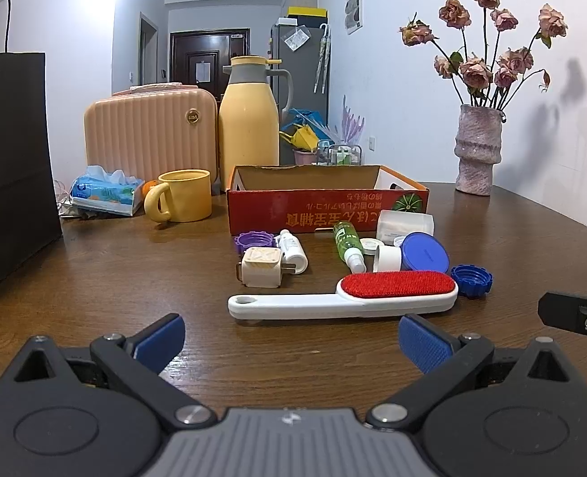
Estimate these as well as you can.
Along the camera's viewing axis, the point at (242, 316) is 30.0 centimetres out.
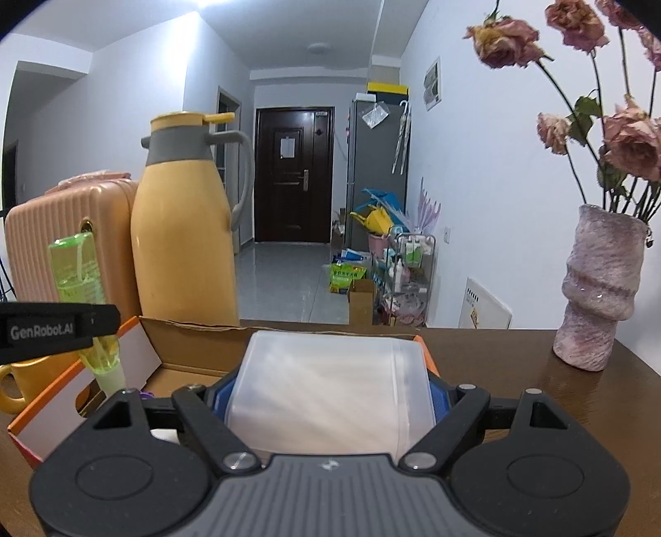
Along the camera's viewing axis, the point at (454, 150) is 146.8 centimetres out.
